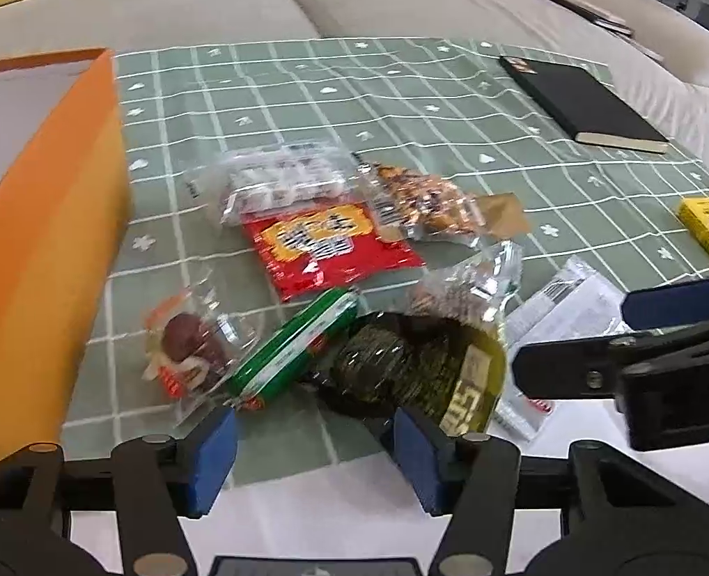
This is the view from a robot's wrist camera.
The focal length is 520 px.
### does the spot at [696, 562] sit closer to the lens than the spot at [148, 129] does
Answer yes or no.
yes

### Please give distance of the spot at [533, 386] from the spot at [161, 274].
about 21.9 centimetres

### If I'm looking through this camera, how far away is the spot at [545, 157]?
about 44.8 centimetres

### Tell me the distance from the viewpoint to the spot at [161, 274].
about 29.0 centimetres

### Work out how far the spot at [696, 562] is from the spot at [574, 174].
about 43.2 centimetres

### Please compare the spot at [574, 174] and the spot at [285, 331] and say which is nearer to the camera.
the spot at [285, 331]

### From this vantage point, how far off is the spot at [533, 386]?
about 15.9 centimetres

